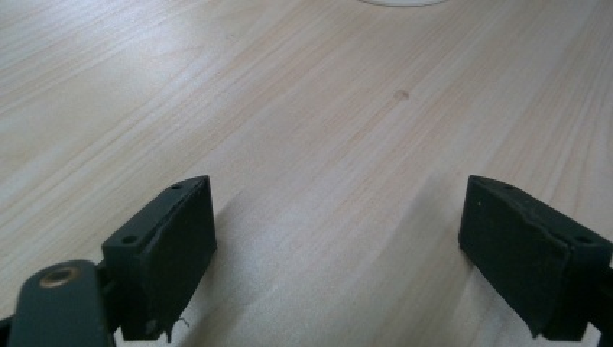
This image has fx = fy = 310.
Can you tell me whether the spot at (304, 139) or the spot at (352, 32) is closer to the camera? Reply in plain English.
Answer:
The spot at (304, 139) is in front.
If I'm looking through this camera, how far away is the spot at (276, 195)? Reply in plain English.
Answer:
The camera is 11.2 centimetres from the spot at (276, 195).
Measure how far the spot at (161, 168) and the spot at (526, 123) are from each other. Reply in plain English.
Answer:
Approximately 14.5 centimetres.
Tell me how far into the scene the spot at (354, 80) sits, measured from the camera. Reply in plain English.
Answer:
Somewhere near 13.9 centimetres.
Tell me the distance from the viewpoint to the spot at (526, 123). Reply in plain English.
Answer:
Roughly 12.5 centimetres from the viewpoint.
